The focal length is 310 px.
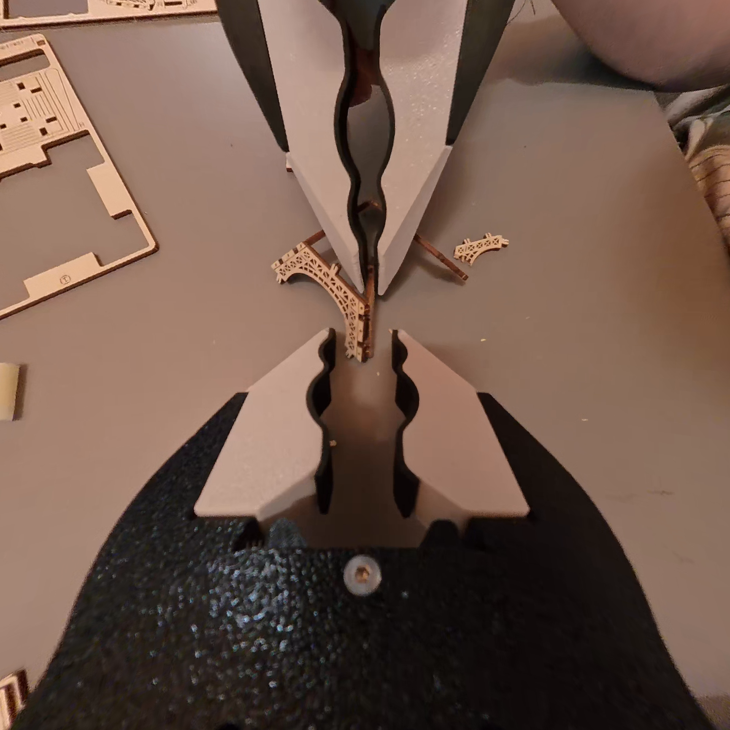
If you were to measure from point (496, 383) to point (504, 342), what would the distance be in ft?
0.08

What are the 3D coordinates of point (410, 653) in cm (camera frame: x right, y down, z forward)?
(0.6, 4.0, 4.2)

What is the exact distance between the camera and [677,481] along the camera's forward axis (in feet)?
0.50

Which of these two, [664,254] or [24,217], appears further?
[664,254]

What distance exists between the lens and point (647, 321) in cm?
17.3

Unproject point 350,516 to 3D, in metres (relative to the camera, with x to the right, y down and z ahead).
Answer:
(-0.006, 0.068, 0.139)

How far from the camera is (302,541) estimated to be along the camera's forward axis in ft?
0.19

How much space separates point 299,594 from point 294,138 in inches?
5.31

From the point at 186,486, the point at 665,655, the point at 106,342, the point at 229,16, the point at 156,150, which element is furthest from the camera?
the point at 156,150

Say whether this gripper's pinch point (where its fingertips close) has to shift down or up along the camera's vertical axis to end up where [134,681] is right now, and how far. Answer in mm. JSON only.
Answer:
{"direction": "down", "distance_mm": 55}

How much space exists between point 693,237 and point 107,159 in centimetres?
34.6

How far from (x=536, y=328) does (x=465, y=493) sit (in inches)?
5.22

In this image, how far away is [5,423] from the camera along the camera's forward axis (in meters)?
0.14

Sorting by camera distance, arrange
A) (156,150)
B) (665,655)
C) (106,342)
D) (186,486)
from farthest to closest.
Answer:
(156,150) → (106,342) → (186,486) → (665,655)

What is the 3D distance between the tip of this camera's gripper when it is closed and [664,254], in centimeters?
19.1

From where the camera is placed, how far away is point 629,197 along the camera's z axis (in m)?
0.19

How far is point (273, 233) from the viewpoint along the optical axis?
16.9 cm

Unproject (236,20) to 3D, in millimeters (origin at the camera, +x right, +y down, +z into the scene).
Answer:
(-40, -107, 95)

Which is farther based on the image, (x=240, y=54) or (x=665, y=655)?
(x=240, y=54)

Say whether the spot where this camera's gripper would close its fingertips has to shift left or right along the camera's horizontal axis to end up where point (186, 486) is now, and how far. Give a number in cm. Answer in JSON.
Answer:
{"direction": "left", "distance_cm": 4.0}

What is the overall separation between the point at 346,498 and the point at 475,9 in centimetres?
17.6

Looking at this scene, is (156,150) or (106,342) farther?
(156,150)

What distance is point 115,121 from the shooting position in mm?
177

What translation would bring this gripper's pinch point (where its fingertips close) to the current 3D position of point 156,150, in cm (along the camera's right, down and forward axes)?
(-11.9, -10.8, 2.2)

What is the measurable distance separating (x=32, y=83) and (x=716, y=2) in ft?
1.28

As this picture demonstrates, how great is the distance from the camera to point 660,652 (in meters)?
0.05

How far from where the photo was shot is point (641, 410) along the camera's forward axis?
160 millimetres
